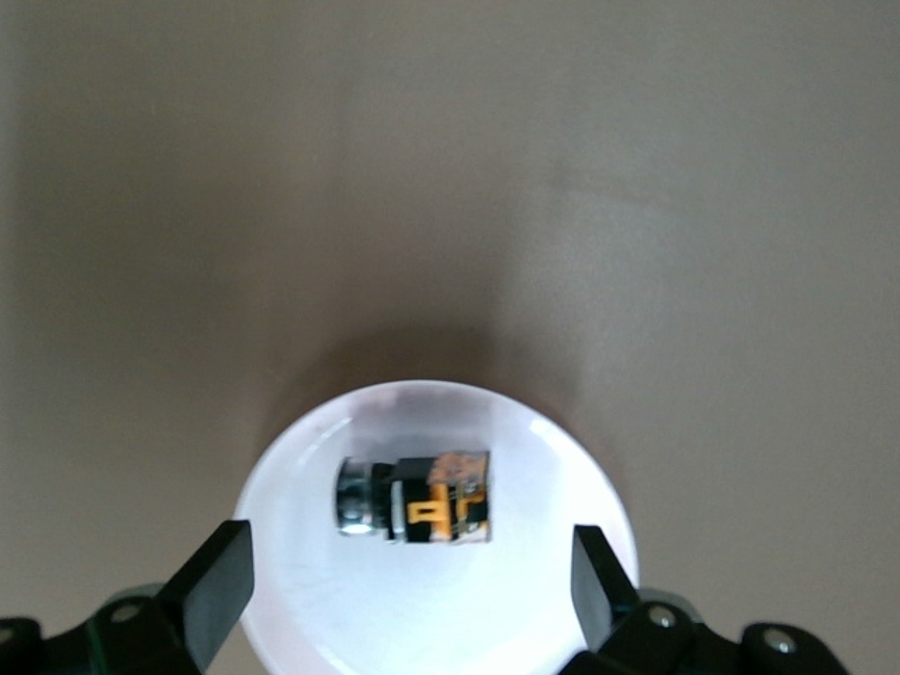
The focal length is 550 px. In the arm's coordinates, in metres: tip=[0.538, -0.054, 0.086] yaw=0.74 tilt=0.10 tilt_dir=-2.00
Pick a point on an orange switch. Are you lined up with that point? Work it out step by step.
Orange switch: at (416, 497)
Where the gripper would land: (444, 446)
Gap right in the picture ≈ -0.009 m
Gap up in the picture ≈ -0.013 m
Picture right, in the arm's axes = (cos(yaw), sin(yaw)) = (cos(0.74), sin(0.74)) = (0.738, 0.674)
Picture up, in the arm's axes = (-sin(yaw), cos(yaw)) = (-0.674, 0.738)
Move = gap right × picture right + gap up × picture up = -0.009 × (0.738, 0.674) + (-0.013) × (-0.674, 0.738) = (0.002, -0.016) m
Target = tip + move = (0.538, -0.054) + (0.002, -0.016) = (0.540, -0.070) m
Distance to move = √(0.002² + (-0.016)²) = 0.016 m
Lined up (within 0.02 m)? 0.016 < 0.02, so yes
